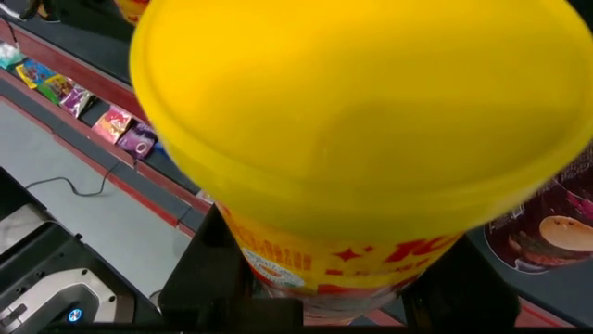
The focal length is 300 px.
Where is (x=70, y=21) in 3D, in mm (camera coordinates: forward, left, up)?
(509, 376, 244)

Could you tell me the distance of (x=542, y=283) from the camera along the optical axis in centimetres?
26.5

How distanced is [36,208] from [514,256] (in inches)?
23.93

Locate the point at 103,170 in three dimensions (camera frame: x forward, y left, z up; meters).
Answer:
(1.340, 0.846, -0.012)

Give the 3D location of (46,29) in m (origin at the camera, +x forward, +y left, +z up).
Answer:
(0.508, 0.415, 0.231)

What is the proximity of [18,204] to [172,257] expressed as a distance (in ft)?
2.763

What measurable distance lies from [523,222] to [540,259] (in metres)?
0.037

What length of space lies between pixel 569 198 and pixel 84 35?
64.2 centimetres

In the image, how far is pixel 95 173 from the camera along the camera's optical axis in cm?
142.2

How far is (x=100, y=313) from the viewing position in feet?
1.265

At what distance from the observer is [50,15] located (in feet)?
1.641

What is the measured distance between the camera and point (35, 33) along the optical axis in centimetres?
50.3

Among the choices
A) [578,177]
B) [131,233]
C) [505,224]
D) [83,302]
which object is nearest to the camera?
[578,177]

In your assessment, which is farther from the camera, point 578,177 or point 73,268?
point 73,268

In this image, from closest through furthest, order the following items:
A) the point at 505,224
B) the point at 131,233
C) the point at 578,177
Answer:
the point at 578,177
the point at 505,224
the point at 131,233

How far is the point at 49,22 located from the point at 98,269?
16.75 inches

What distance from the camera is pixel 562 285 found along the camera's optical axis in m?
0.263

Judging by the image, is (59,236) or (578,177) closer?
(578,177)

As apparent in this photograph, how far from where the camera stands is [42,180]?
1.434 meters

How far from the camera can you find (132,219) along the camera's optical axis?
131.2 centimetres

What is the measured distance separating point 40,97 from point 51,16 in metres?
0.645

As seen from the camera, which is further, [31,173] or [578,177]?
[31,173]

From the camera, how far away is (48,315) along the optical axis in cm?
39.2
